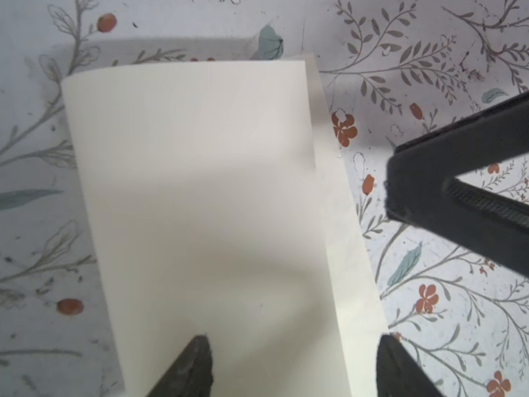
The paper @ (195, 137) — how much sideways and how much up or down to line up (inches)? Answer: 1.4 inches left; 1.9 inches up.
how far ahead along the gripper direction is the paper @ (195, 137)
Give it in inches. Answer: 1.8 inches.
